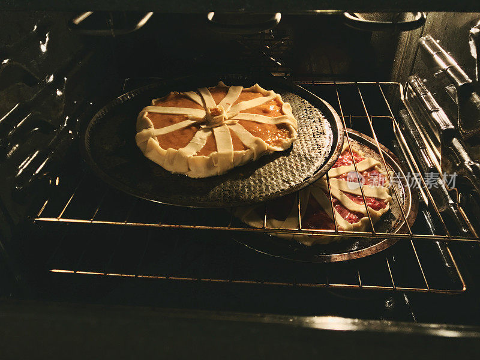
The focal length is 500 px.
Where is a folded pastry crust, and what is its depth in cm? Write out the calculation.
Position in the image: (215, 128)
Endpoints: (135, 138), (296, 120)
Apparent span = sqrt((296 - 135)**2 + (138 - 120)**2) = 162 px
True span ~ 23.2 cm
Depth = focal length * true span / apparent span = 500 * 23.2 / 162 = 71.6 cm
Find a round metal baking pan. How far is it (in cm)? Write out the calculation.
Position in the image: (228, 186)
Endpoints: (83, 152), (340, 146)
Apparent span = sqrt((340 - 83)**2 + (152 - 146)**2) = 257 px
True span ~ 35.4 cm
Depth = focal length * true span / apparent span = 500 * 35.4 / 257 = 68.9 cm
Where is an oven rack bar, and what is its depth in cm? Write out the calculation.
Position in the image: (274, 284)
Endpoints: (52, 272), (463, 290)
Apparent span = sqrt((463 - 52)**2 + (290 - 272)**2) = 411 px
True span ~ 56.2 cm
Depth = focal length * true span / apparent span = 500 * 56.2 / 411 = 68.4 cm
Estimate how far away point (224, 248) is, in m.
0.810
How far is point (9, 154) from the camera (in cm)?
62.4
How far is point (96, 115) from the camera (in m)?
0.743
